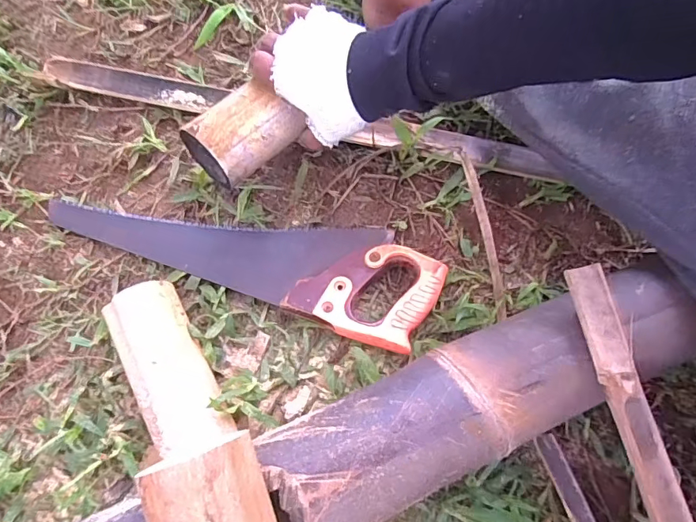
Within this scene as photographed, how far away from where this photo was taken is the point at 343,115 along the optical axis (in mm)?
452

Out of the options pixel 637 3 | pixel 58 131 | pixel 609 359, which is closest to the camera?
pixel 637 3

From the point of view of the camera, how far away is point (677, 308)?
1.331ft

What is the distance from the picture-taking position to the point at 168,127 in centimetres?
59.6

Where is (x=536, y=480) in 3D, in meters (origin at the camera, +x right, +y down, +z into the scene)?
(0.186, 0.216, 0.472)

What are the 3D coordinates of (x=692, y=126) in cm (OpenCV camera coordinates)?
(27.4, -10.7, 38.1)

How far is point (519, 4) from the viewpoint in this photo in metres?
0.323

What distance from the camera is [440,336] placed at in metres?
0.508

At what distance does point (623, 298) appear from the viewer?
0.416m

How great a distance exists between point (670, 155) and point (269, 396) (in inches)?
16.75

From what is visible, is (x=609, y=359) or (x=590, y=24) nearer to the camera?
(x=590, y=24)

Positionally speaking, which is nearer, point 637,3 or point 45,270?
point 637,3

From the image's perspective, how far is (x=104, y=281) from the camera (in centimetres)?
54.2

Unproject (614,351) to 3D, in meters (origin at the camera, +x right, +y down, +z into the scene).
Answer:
(0.214, 0.073, 0.386)

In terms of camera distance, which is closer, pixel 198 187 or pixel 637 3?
pixel 637 3

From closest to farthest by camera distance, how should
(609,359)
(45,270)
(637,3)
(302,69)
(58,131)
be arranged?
(637,3) < (609,359) < (302,69) < (45,270) < (58,131)

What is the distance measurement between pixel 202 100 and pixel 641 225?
1.646ft

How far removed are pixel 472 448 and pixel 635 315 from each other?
0.596 ft

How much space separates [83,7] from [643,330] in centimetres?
78.8

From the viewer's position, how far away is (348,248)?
1.749 ft

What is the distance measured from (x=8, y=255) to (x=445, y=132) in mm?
532

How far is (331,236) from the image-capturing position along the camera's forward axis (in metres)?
0.542

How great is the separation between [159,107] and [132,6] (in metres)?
0.168
